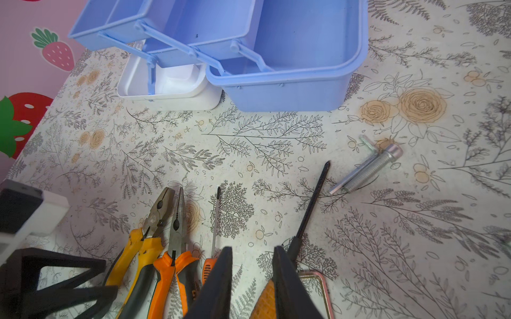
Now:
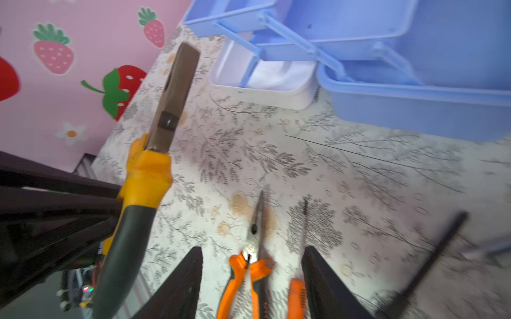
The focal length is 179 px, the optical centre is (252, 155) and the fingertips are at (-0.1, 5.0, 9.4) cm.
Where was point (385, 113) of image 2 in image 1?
[265, 99]
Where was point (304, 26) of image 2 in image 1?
[193, 36]
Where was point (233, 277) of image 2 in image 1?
[159, 279]
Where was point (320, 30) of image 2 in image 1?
[204, 38]
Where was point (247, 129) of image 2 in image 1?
[167, 136]
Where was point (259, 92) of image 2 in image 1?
[166, 97]
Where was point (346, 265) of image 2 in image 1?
[259, 230]
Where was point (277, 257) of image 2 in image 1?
[204, 245]
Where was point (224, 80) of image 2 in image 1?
[134, 92]
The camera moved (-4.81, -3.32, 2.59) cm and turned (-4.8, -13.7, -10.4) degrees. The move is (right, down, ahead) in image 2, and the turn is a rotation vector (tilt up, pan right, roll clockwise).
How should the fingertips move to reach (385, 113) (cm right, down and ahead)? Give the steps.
Same point in image 1: (265, 99)
Lens distortion: small
Without the rotation = (265, 99) rotated by (4.8, 13.7, 10.4) degrees = (323, 86)
Disparity in x = 323 - 385 = -62 px
Pixels from centre = 323 - 252 = 71 px
Depth = (focal length × move right - pixels from centre × move ahead) / disparity = (179 × (-4.81) - 71 × 2.59) / (-62) = (-860.99 - 183.89) / (-62) = -1044.88 / (-62) = 16.9 cm
Right of the camera ≈ 12.6 cm
Down from the camera ≈ -3.7 cm
Offset = (right, down, depth) - fingertips = (12.6, -3.7, 16.9) - (-0.1, 5.0, 9.4) = (12.7, -8.7, 7.5) cm
Between the fingers? no
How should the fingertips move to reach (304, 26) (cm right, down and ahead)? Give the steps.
Same point in image 1: (193, 36)
Lens distortion: small
Without the rotation = (193, 36) rotated by (4.8, 13.7, 10.4) degrees = (259, 13)
Disparity in x = 259 - 304 = -45 px
Pixels from centre = 259 - 252 = 7 px
Depth = (focal length × move right - pixels from centre × move ahead) / disparity = (179 × (-4.81) - 7 × 2.59) / (-45) = (-860.99 - 18.13) / (-45) = -879.12 / (-45) = 19.5 cm
Right of the camera ≈ 5.7 cm
Down from the camera ≈ -13.2 cm
Offset = (right, down, depth) - fingertips = (5.7, -13.2, 19.5) - (-0.1, 5.0, 9.4) = (5.8, -18.2, 10.1) cm
Between the fingers? no
